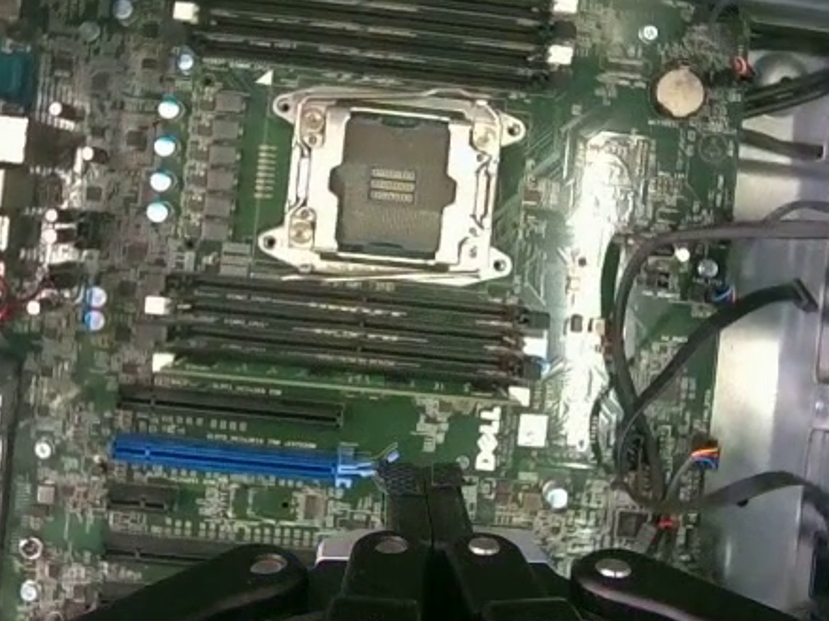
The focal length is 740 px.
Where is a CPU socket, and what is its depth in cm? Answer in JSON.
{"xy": [392, 170], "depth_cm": 30.4}
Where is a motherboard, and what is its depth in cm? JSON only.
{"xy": [313, 196], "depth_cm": 29.9}
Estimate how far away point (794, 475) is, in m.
0.310
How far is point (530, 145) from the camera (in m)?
0.309
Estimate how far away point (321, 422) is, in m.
0.297
